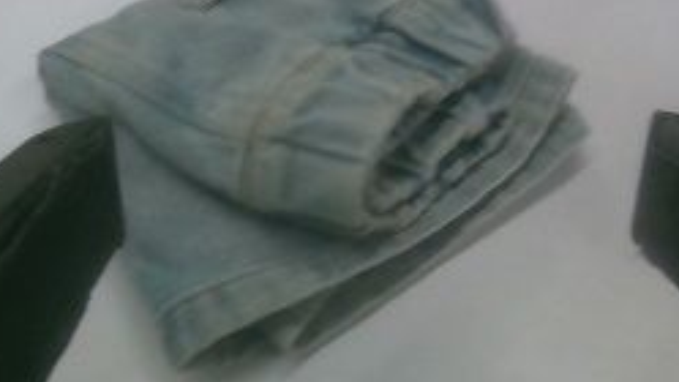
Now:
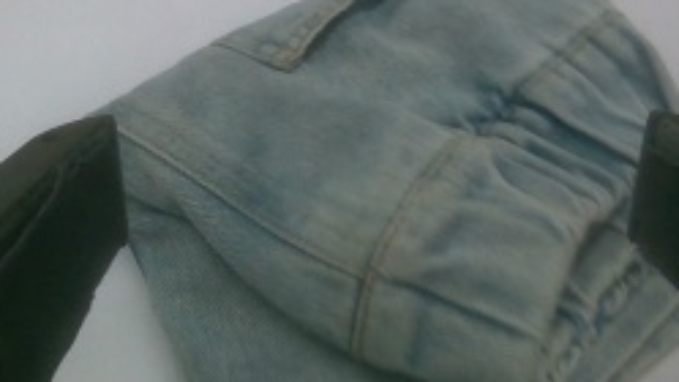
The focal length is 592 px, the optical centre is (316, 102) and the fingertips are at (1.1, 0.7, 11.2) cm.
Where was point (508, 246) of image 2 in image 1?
[352, 107]
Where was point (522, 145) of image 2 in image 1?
[380, 55]
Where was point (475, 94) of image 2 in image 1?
[351, 25]
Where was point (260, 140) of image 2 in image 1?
[178, 58]
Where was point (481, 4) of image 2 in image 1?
out of view
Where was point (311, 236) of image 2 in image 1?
[212, 118]
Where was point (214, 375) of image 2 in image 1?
[138, 225]
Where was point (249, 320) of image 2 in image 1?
[168, 189]
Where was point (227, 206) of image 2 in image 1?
[149, 102]
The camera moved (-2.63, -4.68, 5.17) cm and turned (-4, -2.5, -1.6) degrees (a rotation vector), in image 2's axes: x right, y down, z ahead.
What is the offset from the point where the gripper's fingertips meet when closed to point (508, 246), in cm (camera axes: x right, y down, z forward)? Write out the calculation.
Match in image 1: (352, 107)
Lens distortion: small
Corrected for the turn = (352, 107) rotated by (4, 2.5, 1.6) degrees = (379, 67)
Shift in y = 67 − 246 = -179 px
Pixels from centre = 67 − 102 = -35 px
Depth = (focal length × move down − pixels from centre × move ahead) ÷ shift = (592 × (-4.68) − (-35) × 5.17) ÷ (-179) = (-2770.56 − (-180.95)) ÷ (-179) = -2589.61 ÷ (-179) = 14.5 cm
Right of the camera = (x − centre x) × depth ÷ focal length = (508 − 316) × 14.5 ÷ 592 = 4.7 cm
Down from the camera = (y − centre y) × depth ÷ focal length = (246 − 102) × 14.5 ÷ 592 = 3.5 cm
From the fingertips = (right, down, depth) − fingertips = (4.7, 3.5, 14.5) − (1.1, 0.7, 11.2) = (3.6, 2.8, 3.3) cm
Is that point where the fingertips would close? no
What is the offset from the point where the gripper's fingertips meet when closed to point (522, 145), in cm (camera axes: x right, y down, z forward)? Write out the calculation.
Match in image 1: (380, 55)
Lens distortion: small
Corrected for the turn = (380, 55) rotated by (4, 2.5, 1.6) degrees = (409, 15)
Shift in y = 15 − 145 = -130 px
Pixels from centre = 15 − 102 = -87 px
Depth = (focal length × move down − pixels from centre × move ahead) ÷ shift = (592 × (-4.68) − (-87) × 5.17) ÷ (-130) = (-2770.56 − (-449.79)) ÷ (-130) = -2320.77 ÷ (-130) = 17.9 cm
Right of the camera = (x − centre x) × depth ÷ focal length = (522 − 316) × 17.9 ÷ 592 = 6.2 cm
Down from the camera = (y − centre y) × depth ÷ focal length = (145 − 102) × 17.9 ÷ 592 = 1.3 cm
From the fingertips = (right, down, depth) − fingertips = (6.2, 1.3, 17.9) − (1.1, 0.7, 11.2) = (5.1, 0.6, 6.7) cm
Is that point where the fingertips would close? no
